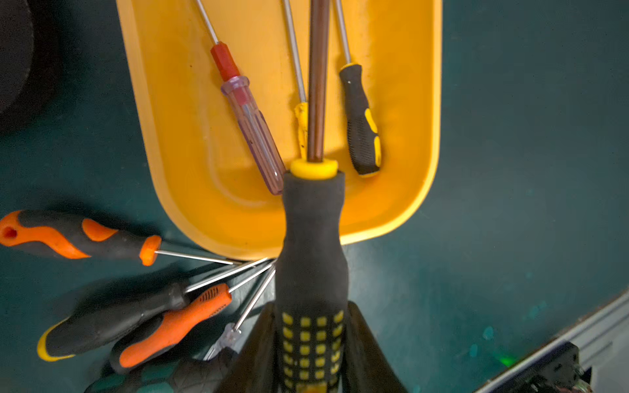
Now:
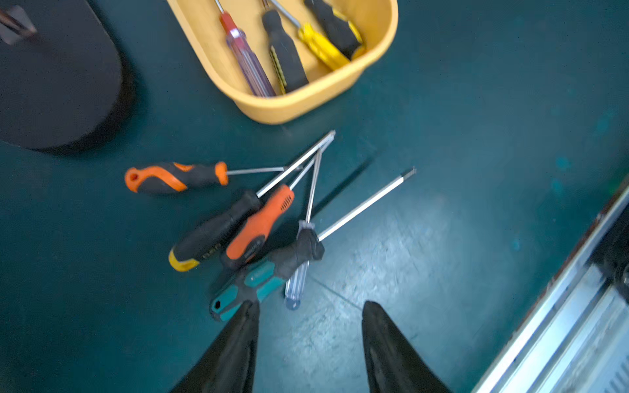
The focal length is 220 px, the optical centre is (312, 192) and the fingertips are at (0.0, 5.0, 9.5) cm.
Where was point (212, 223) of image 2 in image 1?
[112, 315]
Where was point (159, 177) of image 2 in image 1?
[49, 244]
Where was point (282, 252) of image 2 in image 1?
[188, 378]
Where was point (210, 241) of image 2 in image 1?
[102, 338]
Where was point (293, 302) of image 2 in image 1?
out of view
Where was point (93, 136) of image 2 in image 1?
out of view
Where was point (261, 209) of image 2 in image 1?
[183, 311]
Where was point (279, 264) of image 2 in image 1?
[179, 391]
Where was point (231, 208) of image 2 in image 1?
[146, 299]
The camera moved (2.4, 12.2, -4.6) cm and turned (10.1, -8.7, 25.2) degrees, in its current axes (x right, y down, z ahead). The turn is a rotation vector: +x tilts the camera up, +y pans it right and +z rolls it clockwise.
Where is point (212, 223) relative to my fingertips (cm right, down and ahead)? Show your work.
Same point in image 1: (112, 315)
Lens distortion: small
Without the rotation = (112, 315) rotated by (-10.1, 8.7, -25.2) degrees = (220, 428)
Disparity in y = 428 − 223 = 205 px
Pixels from centre = 428 − 192 = 236 px
Depth = (focal length × move down − pixels from centre × move ahead) / disparity = (220 × 12.2 − 236 × (-4.6)) / 205 = (2684 − (-1085.6)) / 205 = 3769.6 / 205 = 18.4 cm
Right of the camera ≈ -8.3 cm
Down from the camera ≈ 2.4 cm
Offset = (right, down, depth) − fingertips = (-8.3, 2.4, 18.4) − (0.0, 5.0, 9.5) = (-8.3, -2.6, 8.9) cm
Between the fingers? no
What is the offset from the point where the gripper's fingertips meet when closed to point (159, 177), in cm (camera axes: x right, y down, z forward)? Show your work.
Same point in image 1: (49, 244)
Lens distortion: small
Without the rotation = (49, 244) rotated by (-10.1, 8.7, -25.2) degrees = (148, 373)
Disparity in y = 373 − 177 = 196 px
Pixels from centre = 373 − 192 = 181 px
Depth = (focal length × move down − pixels from centre × move ahead) / disparity = (220 × 12.2 − 181 × (-4.6)) / 196 = (2684 − (-832.6)) / 196 = 3516.6 / 196 = 17.9 cm
Right of the camera = (x − centre x) × depth / focal length = (159 − 312) × 17.9 / 220 = -12.4 cm
Down from the camera = (y − centre y) × depth / focal length = (177 − 192) × 17.9 / 220 = -1.2 cm
Offset = (right, down, depth) − fingertips = (-12.4, -1.2, 17.9) − (0.0, 5.0, 9.5) = (-12.4, -6.2, 8.4) cm
Between the fingers? no
